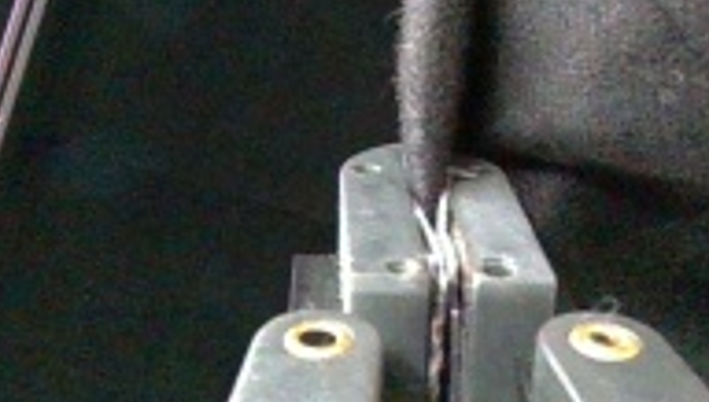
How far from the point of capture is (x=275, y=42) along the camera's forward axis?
4.050 feet

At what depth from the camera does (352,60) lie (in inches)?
50.60

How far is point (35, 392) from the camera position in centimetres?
124.6

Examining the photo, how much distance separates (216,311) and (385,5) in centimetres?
56.8

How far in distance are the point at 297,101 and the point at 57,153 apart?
14.60 inches

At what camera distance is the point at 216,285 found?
130.4 centimetres

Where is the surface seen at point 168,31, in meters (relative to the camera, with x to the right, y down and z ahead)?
(-0.276, -0.252, 1.174)

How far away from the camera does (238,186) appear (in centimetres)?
127.4

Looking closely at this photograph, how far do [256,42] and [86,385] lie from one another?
1.977 feet

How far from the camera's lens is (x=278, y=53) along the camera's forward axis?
1.24 meters

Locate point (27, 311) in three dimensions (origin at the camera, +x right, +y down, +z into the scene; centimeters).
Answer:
(-49.3, 16.6, 120.8)

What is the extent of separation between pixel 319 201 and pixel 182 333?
12.15 inches

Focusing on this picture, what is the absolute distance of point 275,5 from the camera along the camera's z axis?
1.22 metres

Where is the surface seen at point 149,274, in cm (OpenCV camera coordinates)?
(-32.2, 11.5, 126.2)

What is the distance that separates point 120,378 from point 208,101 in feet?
1.53

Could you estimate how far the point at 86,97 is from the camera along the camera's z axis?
3.795ft

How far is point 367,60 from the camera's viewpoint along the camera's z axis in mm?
1293
